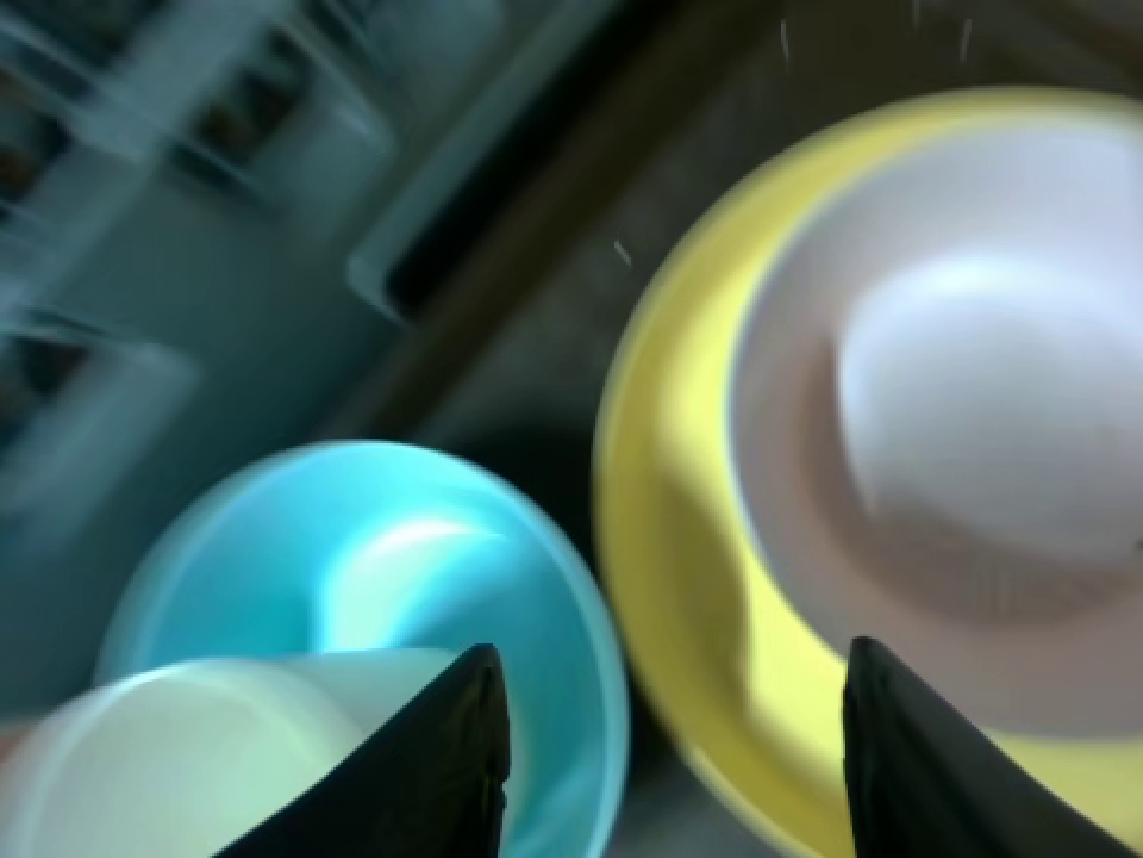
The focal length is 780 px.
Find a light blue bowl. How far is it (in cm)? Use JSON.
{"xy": [363, 546], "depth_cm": 21.0}
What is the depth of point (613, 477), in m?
0.191
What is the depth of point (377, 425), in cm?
22.0
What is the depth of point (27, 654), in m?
0.194
